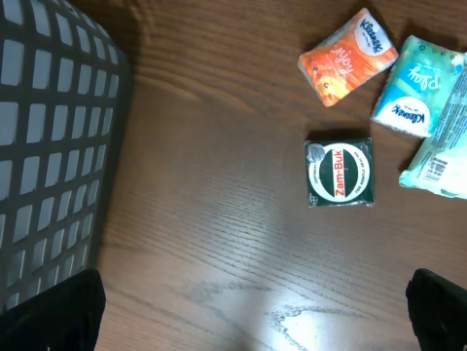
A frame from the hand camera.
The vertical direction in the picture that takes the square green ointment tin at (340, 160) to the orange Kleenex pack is up.
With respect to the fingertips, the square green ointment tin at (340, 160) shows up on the right side of the frame.
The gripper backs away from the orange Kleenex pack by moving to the left.
